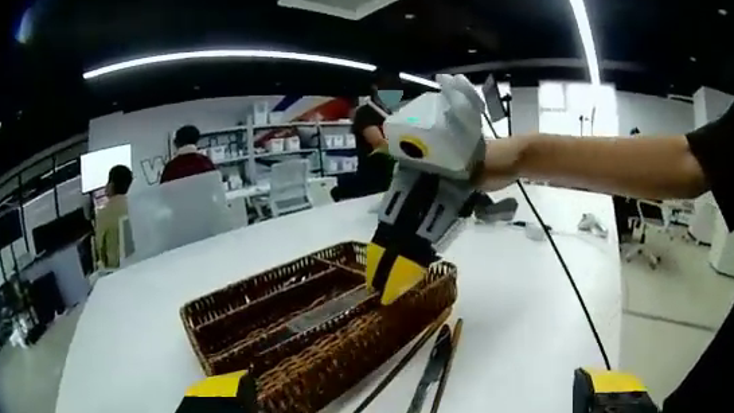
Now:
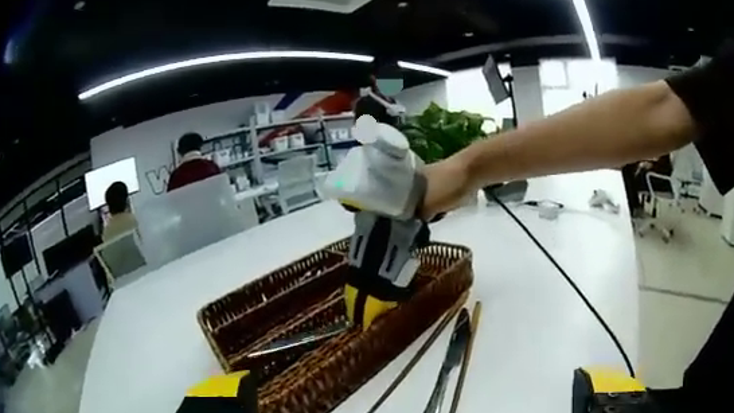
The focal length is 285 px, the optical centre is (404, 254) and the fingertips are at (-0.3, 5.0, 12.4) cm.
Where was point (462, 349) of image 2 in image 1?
[442, 365]
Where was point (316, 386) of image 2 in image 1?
[293, 392]
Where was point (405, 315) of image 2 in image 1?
[386, 327]
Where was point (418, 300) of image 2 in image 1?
[401, 313]
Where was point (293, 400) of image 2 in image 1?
[270, 404]
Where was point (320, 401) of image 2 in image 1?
[297, 407]
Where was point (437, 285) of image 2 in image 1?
[420, 300]
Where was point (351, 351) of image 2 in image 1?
[330, 360]
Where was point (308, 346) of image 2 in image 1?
[288, 351]
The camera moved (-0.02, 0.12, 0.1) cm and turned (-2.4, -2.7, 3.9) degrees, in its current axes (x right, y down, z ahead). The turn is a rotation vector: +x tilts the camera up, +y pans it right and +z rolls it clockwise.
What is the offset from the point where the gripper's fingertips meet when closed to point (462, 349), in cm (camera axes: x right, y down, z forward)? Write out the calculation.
Match in image 1: (442, 365)
Lens distortion: small
With the camera's turn undone = (442, 365) rotated by (2.4, 2.7, -3.9) degrees = (462, 349)
Disparity in x = 462 - 462 = 0 px, too small to triangulate
Estimated depth ≈ 28.6 cm
Right of the camera ≈ 6.1 cm
Down from the camera ≈ 10.1 cm
Offset = (right, down, depth) - fingertips = (6.1, 10.1, 28.6) - (-0.3, 5.0, 12.4) = (6.4, 5.1, 16.2) cm
Would closing now pinch that exact spot? no
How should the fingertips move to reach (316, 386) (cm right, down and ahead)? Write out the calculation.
Match in image 1: (293, 392)
Lens distortion: too large to triangulate
Estimated depth ≈ 21.3 cm
Right of the camera ≈ -7.4 cm
Down from the camera ≈ 11.1 cm
Offset = (right, down, depth) - fingertips = (-7.4, 11.1, 21.3) - (-0.3, 5.0, 12.4) = (-7.1, 6.1, 8.9) cm
Would closing now pinch that exact spot? no
